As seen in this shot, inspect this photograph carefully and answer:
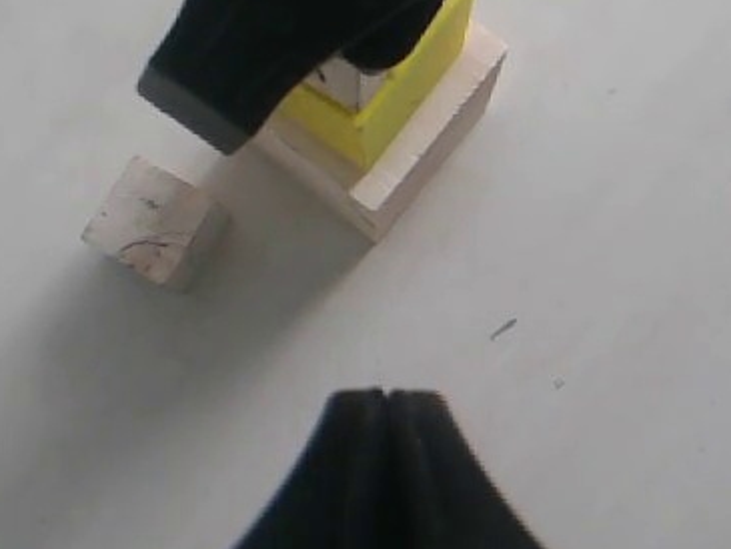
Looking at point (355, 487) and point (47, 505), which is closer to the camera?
point (355, 487)

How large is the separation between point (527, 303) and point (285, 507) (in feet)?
1.112

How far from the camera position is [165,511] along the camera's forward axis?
41.4 cm

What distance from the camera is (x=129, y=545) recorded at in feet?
1.356

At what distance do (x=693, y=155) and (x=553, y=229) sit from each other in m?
0.070

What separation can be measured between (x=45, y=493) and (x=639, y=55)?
1.031 feet

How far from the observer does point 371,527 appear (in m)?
0.090

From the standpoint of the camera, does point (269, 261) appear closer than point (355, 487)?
No

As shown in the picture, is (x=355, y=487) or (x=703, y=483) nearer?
(x=355, y=487)

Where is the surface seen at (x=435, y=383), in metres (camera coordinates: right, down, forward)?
(0.029, 0.046, 0.417)

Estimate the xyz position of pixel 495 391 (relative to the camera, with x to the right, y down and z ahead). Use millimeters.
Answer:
(55, 49, 416)

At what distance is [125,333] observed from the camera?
422 mm

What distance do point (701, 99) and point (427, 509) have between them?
380 mm

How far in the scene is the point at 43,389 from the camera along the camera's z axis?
421mm

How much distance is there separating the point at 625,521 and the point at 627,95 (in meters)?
0.180

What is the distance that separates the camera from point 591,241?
1.385ft

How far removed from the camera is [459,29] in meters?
0.315

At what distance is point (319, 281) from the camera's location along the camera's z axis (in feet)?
1.387

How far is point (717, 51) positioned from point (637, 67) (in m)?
0.036

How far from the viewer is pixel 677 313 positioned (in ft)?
1.371

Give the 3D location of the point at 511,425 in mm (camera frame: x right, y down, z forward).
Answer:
(61, 62, 415)
